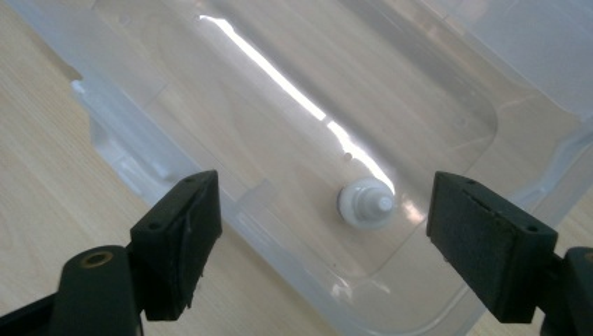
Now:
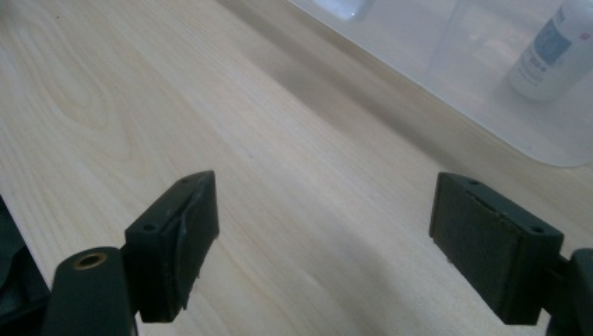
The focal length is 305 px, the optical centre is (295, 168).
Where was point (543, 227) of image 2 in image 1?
on the gripper
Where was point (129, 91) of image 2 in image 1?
[26, 212]
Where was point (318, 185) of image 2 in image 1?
hidden
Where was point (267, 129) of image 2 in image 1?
hidden
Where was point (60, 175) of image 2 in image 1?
out of view
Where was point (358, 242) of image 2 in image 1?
out of view
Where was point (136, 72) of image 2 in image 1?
[28, 190]
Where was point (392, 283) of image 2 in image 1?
out of view
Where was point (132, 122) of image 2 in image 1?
[35, 244]
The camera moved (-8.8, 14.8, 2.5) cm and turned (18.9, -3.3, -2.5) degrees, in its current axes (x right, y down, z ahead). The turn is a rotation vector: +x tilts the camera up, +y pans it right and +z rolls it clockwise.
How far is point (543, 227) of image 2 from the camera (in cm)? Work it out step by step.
In image 1: it moves with the camera, so can't triangulate
Estimated depth ≈ 6.6 cm
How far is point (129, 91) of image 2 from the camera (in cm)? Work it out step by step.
In image 1: (26, 212)
Lens distortion: small
Corrected for the turn = (26, 212) rotated by (-18.9, 3.3, 2.5) degrees = (27, 306)
Parallax in y = 306 - 91 = 215 px
Pixels from centre = 306 - 168 = 138 px
Depth = (focal length · move down - pixels from centre · move ahead) / parallax = (305 · 14.8 - 138 · 2.5) / 215 = (4514 - 345) / 215 = 4169 / 215 = 19.4 cm
